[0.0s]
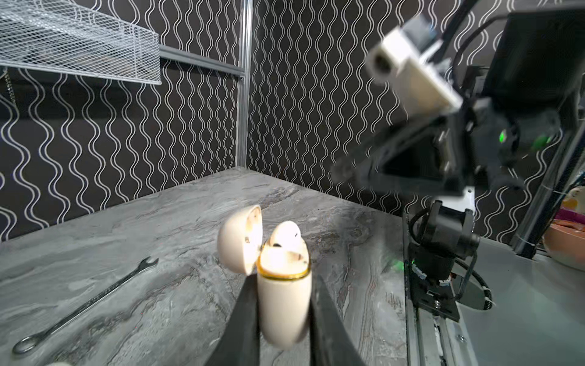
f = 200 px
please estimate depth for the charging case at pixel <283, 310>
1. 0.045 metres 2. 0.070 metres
2
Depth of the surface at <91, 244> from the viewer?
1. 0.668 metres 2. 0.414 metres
2
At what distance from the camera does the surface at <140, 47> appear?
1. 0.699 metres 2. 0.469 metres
2
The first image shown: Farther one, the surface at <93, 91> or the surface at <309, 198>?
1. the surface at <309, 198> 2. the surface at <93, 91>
1
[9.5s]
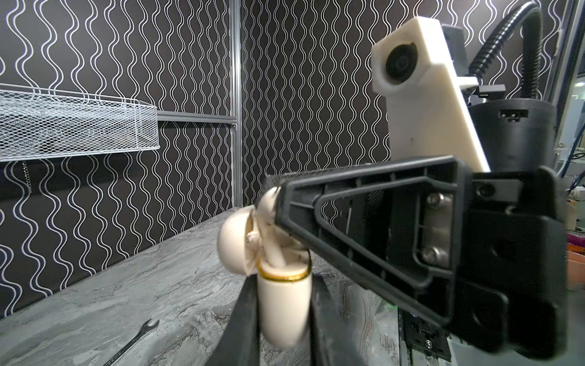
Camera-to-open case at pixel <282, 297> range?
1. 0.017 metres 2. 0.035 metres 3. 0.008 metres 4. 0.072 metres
4
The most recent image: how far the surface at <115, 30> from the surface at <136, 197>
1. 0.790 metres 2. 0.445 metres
2
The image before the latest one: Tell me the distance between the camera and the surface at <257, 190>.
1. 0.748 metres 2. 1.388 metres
1
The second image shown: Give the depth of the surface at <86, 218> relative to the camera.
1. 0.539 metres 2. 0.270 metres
1
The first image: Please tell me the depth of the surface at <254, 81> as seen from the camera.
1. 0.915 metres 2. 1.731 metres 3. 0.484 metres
1
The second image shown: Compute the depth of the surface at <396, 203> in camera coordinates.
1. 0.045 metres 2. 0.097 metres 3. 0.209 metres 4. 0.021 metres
2
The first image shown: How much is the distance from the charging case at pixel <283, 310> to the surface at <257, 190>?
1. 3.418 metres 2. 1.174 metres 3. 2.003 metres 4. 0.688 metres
4
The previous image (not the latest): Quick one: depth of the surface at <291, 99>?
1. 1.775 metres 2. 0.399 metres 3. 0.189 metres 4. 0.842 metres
4
